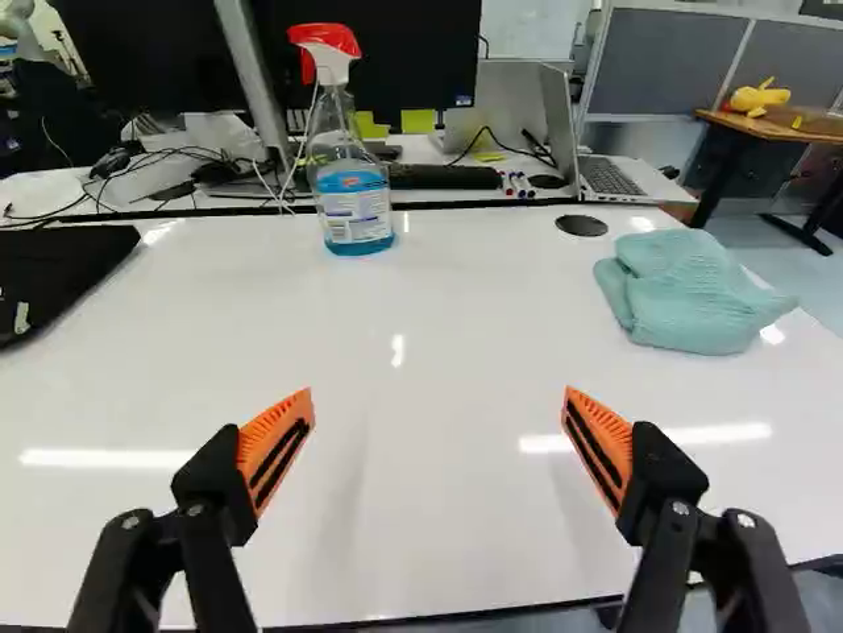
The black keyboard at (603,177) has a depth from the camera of 704mm.
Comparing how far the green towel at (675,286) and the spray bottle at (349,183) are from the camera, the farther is the spray bottle.
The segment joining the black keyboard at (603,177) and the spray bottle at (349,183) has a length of 587mm.
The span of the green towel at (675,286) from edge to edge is 185mm.
